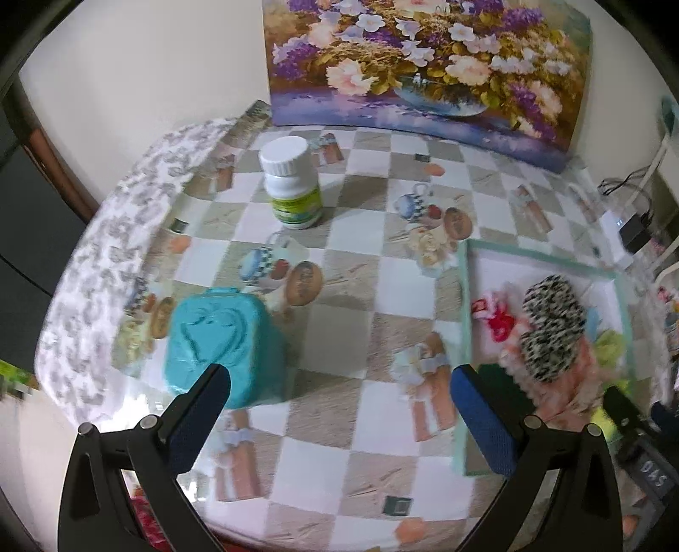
In this image, the depth of the checkered table near [361, 272] is roughly 27.7 centimeters.
Measured from the camera, the surface at [177, 318] is 16.9 centimeters away.
Of the surface at [271, 458] and the surface at [419, 169], the one in front from the camera's view is the surface at [271, 458].
The surface at [455, 329] and the checkered table near [361, 272] are 11.6 centimeters apart.
From the camera's viewpoint, the closer of the surface at [252, 214] and the surface at [159, 413] is the surface at [159, 413].
